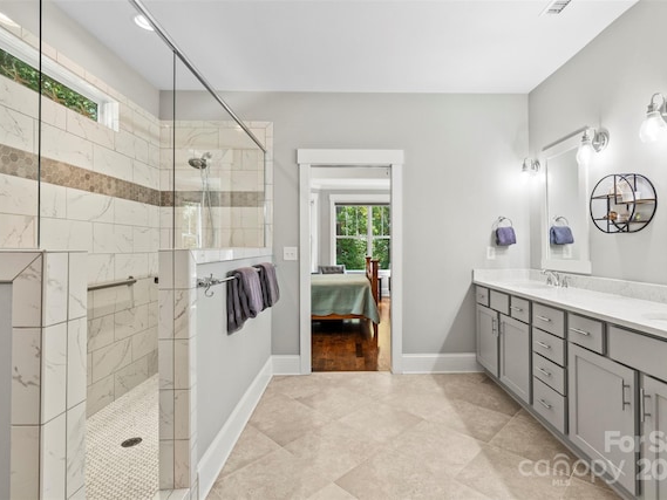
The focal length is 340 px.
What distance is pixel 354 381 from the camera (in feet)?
9.37

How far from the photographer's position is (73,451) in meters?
0.87

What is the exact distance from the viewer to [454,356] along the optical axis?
3018mm

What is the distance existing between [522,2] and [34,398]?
2756mm

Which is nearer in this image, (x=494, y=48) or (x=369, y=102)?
(x=494, y=48)

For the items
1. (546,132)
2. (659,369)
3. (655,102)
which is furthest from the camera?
(546,132)

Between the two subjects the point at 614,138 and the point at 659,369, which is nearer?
the point at 659,369

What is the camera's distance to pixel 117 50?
222 centimetres

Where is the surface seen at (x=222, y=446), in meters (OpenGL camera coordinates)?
(-0.58, -1.04, -1.81)

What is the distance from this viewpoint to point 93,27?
2082mm

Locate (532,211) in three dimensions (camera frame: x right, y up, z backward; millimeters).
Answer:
(1826, 353, -2988)

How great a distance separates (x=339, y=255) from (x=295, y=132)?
184 inches

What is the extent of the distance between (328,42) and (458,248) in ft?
6.52

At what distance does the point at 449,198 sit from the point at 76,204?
107 inches

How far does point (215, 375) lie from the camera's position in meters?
1.79

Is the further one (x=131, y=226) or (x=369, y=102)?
(x=369, y=102)

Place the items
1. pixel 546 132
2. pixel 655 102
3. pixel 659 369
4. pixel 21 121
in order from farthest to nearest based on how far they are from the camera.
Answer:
pixel 546 132
pixel 655 102
pixel 659 369
pixel 21 121

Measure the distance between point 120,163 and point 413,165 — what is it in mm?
2251

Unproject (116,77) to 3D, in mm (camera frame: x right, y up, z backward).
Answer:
(-1442, 1151, -2334)

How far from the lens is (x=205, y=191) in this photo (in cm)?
212

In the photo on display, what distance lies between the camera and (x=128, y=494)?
4.88ft

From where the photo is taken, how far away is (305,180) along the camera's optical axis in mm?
3064

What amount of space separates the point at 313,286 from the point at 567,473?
10.4 ft
